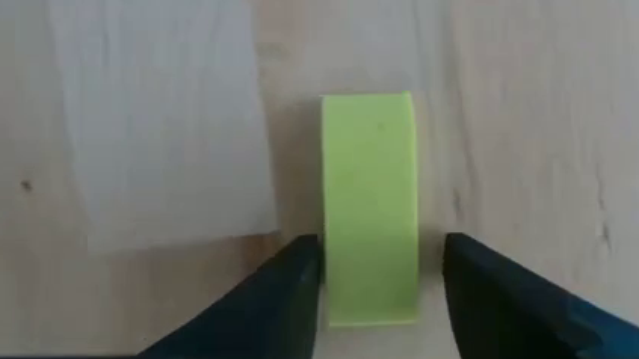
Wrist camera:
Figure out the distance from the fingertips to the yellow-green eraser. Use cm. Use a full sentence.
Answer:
Distance from the claw tips to the yellow-green eraser is estimated at 2.1 cm.
